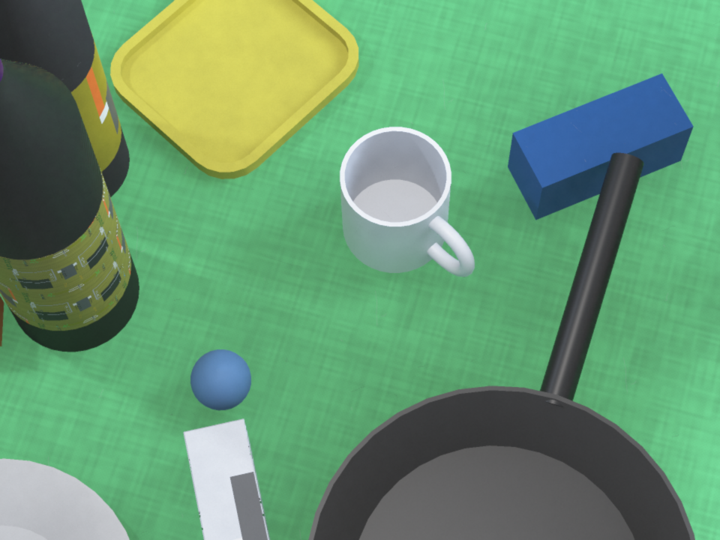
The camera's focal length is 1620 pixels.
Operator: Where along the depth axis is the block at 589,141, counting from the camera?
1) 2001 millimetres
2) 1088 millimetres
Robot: 2)
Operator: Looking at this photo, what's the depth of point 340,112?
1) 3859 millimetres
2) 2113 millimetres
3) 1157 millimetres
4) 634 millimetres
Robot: 3)
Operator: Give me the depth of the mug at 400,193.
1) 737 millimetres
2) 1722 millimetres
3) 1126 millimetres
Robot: 3)
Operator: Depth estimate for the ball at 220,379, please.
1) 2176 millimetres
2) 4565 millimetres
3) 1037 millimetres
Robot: 3)
